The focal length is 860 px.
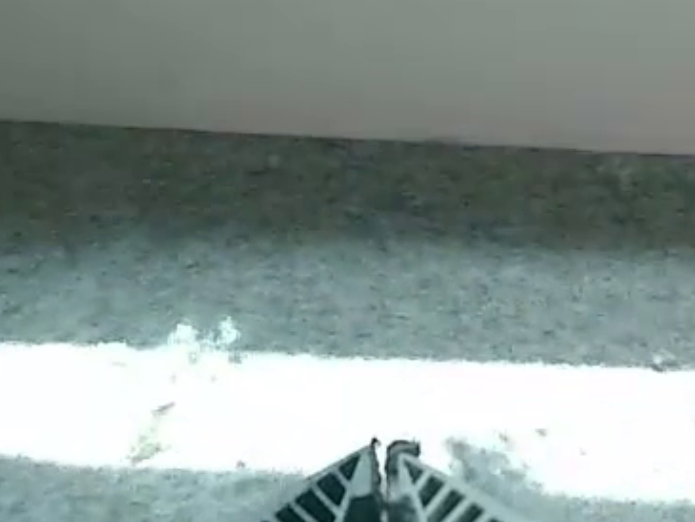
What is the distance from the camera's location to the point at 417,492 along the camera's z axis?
116 mm

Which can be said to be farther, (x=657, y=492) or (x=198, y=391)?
(x=198, y=391)

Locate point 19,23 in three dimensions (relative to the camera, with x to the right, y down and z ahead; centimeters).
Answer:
(-15.8, -11.4, 44.7)

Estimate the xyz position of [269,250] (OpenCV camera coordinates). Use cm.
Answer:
(-3.4, -0.4, 37.9)

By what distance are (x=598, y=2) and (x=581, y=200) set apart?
9.5 centimetres

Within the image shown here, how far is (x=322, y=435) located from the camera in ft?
0.943

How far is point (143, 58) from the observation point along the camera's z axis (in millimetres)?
452

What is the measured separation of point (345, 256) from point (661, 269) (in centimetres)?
14.0

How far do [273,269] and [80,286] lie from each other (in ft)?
0.250

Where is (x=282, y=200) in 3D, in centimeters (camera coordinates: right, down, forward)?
(-3.0, -2.8, 41.4)

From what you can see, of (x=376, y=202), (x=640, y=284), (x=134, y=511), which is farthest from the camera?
(x=376, y=202)

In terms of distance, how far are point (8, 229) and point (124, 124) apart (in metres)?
0.106

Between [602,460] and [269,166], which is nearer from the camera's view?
[602,460]

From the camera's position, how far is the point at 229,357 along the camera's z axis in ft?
1.051

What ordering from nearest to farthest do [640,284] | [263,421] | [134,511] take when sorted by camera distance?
[134,511], [263,421], [640,284]

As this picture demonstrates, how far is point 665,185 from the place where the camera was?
1.421 ft

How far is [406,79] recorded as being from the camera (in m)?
0.449

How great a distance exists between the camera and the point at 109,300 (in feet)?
1.142

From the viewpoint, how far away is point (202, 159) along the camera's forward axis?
0.445m

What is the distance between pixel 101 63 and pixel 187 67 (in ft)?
0.139

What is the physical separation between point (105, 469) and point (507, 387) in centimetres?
14.0

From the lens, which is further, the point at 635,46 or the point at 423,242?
the point at 635,46

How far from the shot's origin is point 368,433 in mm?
288
